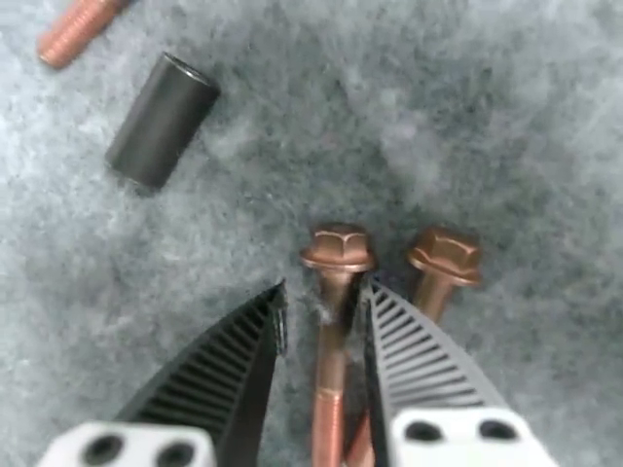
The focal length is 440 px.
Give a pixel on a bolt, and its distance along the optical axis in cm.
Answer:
(338, 255), 11.2 cm

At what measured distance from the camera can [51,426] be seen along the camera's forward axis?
0.15 metres

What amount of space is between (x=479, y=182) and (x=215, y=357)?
78 mm

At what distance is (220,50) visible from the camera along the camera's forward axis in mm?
125

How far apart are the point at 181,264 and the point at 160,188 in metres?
0.02

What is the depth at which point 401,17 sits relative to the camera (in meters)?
0.11

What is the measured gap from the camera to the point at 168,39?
12.9 cm

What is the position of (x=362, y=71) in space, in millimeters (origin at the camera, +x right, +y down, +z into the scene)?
(14, -43, 117)

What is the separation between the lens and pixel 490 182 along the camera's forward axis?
11.3 cm

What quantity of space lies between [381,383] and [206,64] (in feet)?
0.32

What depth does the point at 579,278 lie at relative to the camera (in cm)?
11.1

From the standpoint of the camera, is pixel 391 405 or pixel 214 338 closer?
pixel 391 405

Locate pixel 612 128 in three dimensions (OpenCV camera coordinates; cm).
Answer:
(7.3, -2.5, 10.6)

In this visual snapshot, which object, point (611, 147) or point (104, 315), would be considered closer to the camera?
point (611, 147)

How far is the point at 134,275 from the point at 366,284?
0.07 m

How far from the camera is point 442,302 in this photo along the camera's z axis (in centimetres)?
11.2

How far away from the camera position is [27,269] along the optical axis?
14.8cm

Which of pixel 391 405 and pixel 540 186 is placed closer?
pixel 391 405

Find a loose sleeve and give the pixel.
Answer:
[161, 119]
